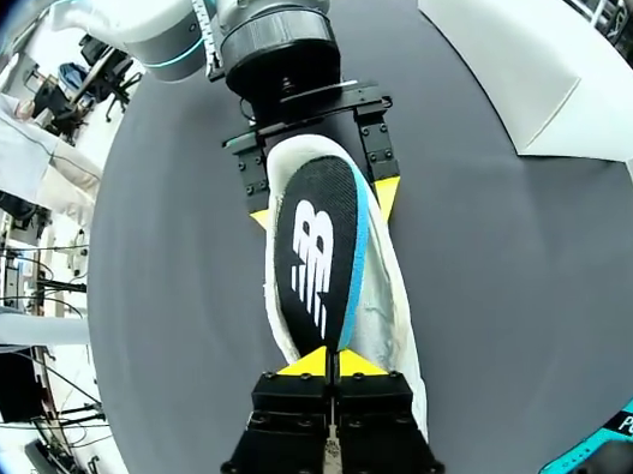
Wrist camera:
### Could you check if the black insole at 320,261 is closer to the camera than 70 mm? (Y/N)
N

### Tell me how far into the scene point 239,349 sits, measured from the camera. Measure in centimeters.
~22.3 cm

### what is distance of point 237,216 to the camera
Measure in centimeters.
~25.9 cm

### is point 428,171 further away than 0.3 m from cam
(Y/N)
N

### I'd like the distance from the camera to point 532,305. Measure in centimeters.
~17.2 cm

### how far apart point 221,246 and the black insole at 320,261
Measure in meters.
~0.175 m

